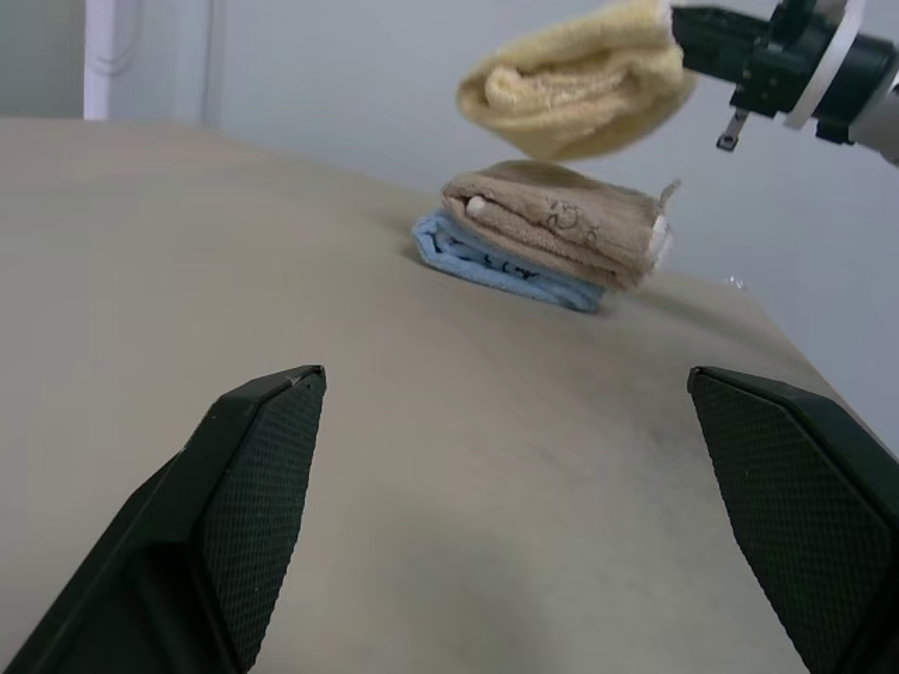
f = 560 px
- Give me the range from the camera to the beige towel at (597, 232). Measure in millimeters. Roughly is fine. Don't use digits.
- three hundred fifty-three millimetres
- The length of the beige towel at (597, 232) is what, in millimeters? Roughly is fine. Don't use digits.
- one hundred fifty-one millimetres
